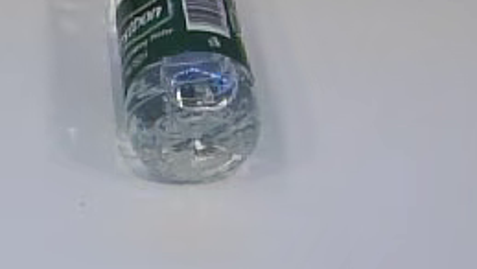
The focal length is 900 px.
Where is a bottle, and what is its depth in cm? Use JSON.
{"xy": [181, 45], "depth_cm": 39.2}
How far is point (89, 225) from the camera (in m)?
0.399
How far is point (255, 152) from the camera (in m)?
0.435
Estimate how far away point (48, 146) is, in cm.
42.5
